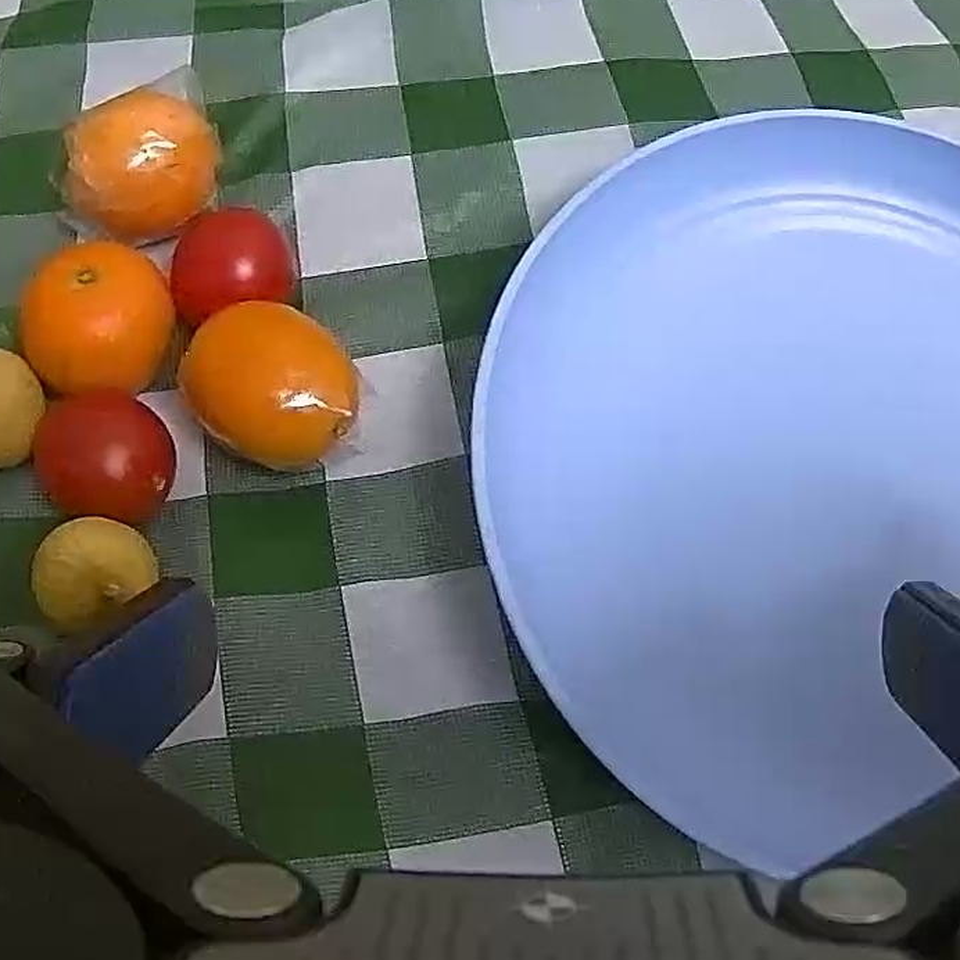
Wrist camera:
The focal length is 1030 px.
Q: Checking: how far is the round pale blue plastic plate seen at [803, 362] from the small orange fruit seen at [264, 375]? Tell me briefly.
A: Roughly 13.0 cm.
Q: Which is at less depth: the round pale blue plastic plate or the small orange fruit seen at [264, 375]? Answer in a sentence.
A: That's the small orange fruit.
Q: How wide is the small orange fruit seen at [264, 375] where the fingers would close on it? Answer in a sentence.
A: It's about 4.0 cm across.
